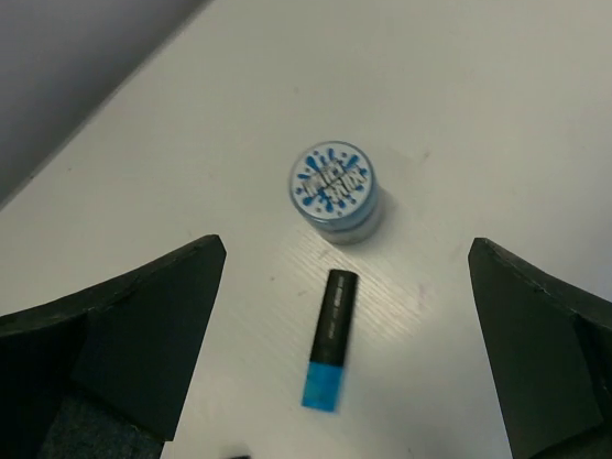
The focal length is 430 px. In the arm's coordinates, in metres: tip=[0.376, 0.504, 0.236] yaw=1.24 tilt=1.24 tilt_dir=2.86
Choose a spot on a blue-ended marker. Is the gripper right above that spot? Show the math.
Blue-ended marker: at (327, 357)
Where the gripper would land: (392, 310)
Offset right in the picture ≈ -0.048 m
Offset up in the picture ≈ -0.035 m
Picture right, in the arm's axes = (cos(yaw), sin(yaw)) = (cos(1.24), sin(1.24)) = (0.325, 0.946)
Picture up, in the arm's axes = (-sin(yaw), cos(yaw)) = (-0.946, 0.325)
Move = offset right × picture right + offset up × picture up = -0.048 × (0.325, 0.946) + (-0.035) × (-0.946, 0.325) = (0.018, -0.057) m
Target = tip + move = (0.376, 0.504) + (0.018, -0.057) = (0.394, 0.447) m
Length of the move = √(0.018² + (-0.057)²) = 0.060 m
Lined up (within 0.02 m)? 0.060 ≥ 0.02, so no
